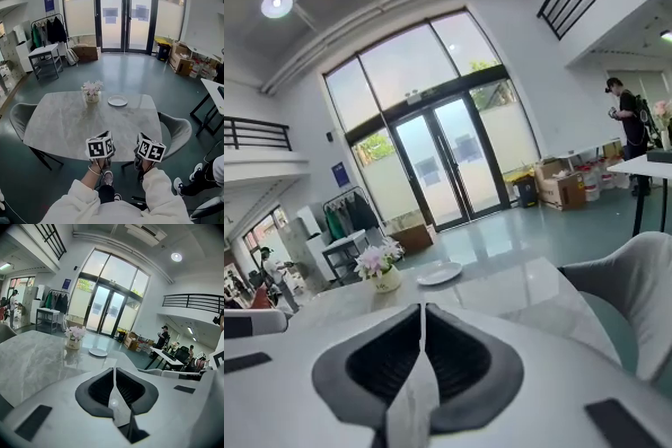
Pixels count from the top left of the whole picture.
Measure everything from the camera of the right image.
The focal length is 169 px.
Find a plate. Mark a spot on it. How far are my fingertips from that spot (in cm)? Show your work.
Where the fingertips would meet: at (414, 300), depth ≈ 10.7 cm
Plate: at (438, 274), depth ≈ 62.7 cm
Ahead = object depth - fingertip depth = 62.7 - 10.7 = 52.0 cm
Right of the fingertips ≈ 5.8 cm
Down from the fingertips ≈ 15.2 cm
Straight-line distance = sqrt(ahead^2 + right^2 + down^2) = sqrt(52.0^2 + 5.8^2 + 15.2^2) = 54.5 cm
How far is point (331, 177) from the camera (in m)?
3.087
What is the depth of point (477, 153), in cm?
297.0
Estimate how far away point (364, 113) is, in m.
2.993
